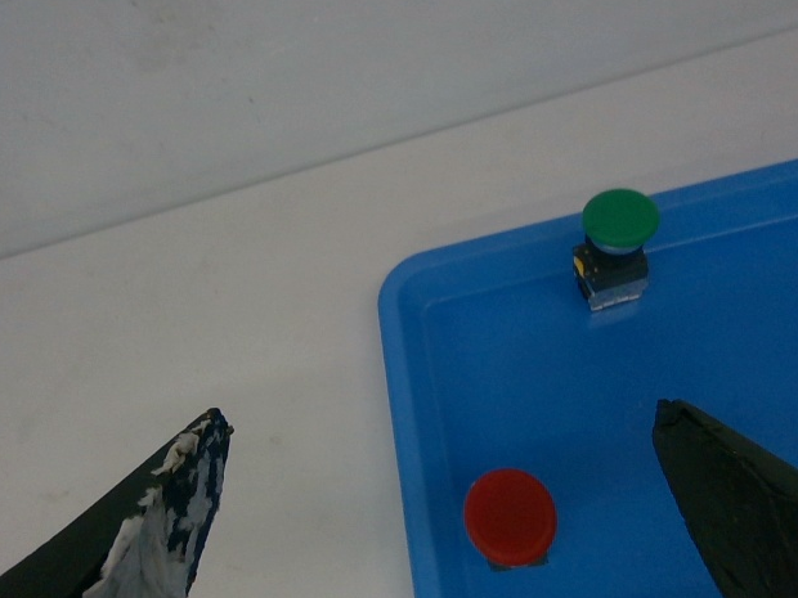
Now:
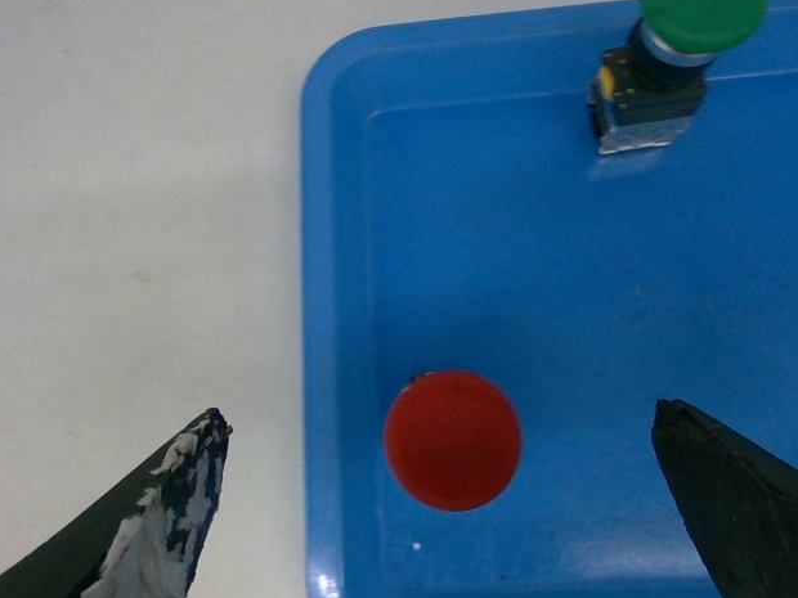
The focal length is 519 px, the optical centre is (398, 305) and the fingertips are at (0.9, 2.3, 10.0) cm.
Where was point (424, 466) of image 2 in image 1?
[490, 530]
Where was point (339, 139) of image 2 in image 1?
[407, 327]
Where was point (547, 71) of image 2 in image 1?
[543, 261]
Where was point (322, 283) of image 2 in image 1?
[408, 427]
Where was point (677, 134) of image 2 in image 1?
[642, 289]
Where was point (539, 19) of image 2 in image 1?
[528, 232]
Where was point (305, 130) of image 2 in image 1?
[384, 325]
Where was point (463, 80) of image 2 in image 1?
[487, 275]
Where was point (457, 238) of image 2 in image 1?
[501, 383]
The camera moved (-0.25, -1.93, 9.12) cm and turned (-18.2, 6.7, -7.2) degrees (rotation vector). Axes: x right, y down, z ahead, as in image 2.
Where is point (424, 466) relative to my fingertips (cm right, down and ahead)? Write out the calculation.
Match in image 1: (490, 530)
Lens distortion: small
Without the rotation = (490, 530) rotated by (18.2, -6.7, 7.2) degrees = (407, 356)
Disparity in y = 356 - 466 = -110 px
Pixels from centre = 356 - 305 = 51 px
Depth = (focal length × move down - pixels from centre × move ahead) / disparity = (519 × (-1.93) - 51 × 9.12) / (-110) = (-1001.67 - 465.12) / (-110) = -1466.79 / (-110) = 13.3 cm
Right of the camera = (x - centre x) × depth / focal length = (424 - 398) × 13.3 / 519 = 0.7 cm
Down from the camera = (y - centre y) × depth / focal length = (466 - 305) × 13.3 / 519 = 4.1 cm
Offset = (right, down, depth) - fingertips = (0.7, 4.1, 13.3) - (0.9, 2.3, 10.0) = (-0.2, 1.8, 3.3) cm
Between the fingers? no
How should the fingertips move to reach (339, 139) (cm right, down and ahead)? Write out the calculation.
Match in image 1: (407, 327)
Lens distortion: small, but there's too little parallax to triangulate reliably
Depth by eye ≈ 22.4 cm
Right of the camera = (x - centre x) × depth / focal length = (339 - 398) × 22.4 / 519 = -2.5 cm
Down from the camera = (y - centre y) × depth / focal length = (139 - 305) × 22.4 / 519 = -7.2 cm
Offset = (right, down, depth) - fingertips = (-2.5, -7.2, 22.4) - (0.9, 2.3, 10.0) = (-3.4, -9.5, 12.4) cm
Between the fingers? no
